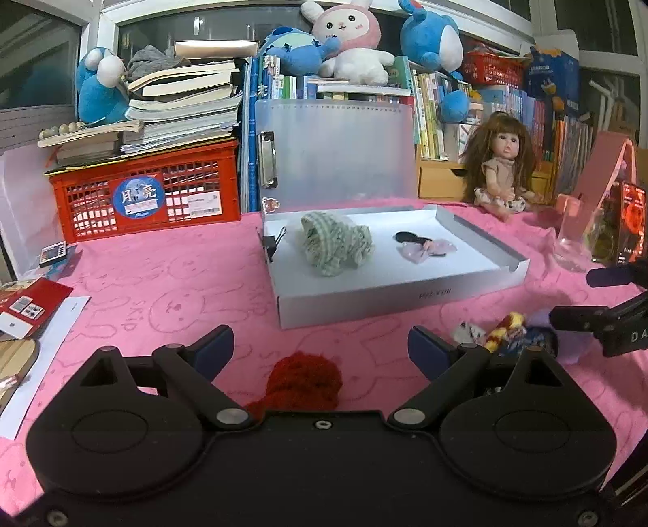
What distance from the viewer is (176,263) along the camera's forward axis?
0.369 meters

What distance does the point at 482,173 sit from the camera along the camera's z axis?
23.10 inches

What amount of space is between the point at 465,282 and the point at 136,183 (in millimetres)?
525

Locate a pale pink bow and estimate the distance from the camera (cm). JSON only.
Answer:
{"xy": [431, 248], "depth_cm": 38.2}

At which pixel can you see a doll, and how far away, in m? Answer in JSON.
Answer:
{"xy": [504, 166], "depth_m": 0.562}

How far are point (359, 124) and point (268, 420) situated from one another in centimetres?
55.9

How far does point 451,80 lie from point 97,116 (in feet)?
2.553

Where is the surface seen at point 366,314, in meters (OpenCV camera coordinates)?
(0.040, 0.054, 0.269)

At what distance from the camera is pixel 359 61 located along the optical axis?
549mm

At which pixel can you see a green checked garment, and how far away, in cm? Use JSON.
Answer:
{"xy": [336, 245], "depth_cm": 32.5}

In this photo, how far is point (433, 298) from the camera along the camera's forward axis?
28.1 cm

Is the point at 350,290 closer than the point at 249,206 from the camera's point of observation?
Yes

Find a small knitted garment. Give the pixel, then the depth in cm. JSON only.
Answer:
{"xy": [301, 379], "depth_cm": 15.7}

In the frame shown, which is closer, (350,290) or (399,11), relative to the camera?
(350,290)

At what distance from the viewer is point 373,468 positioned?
4.5cm

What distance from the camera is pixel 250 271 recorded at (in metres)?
0.352

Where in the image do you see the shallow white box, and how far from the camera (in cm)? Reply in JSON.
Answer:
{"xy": [405, 294], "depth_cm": 27.0}

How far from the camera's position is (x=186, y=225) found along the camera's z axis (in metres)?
0.501

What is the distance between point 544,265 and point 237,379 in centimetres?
43.4

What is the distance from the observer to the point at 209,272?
34.9cm

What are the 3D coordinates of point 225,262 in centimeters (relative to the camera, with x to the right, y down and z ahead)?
(-12.4, 0.9, 37.3)

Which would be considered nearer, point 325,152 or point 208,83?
point 208,83

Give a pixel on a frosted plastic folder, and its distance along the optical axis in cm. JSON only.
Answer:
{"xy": [336, 150], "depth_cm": 53.8}
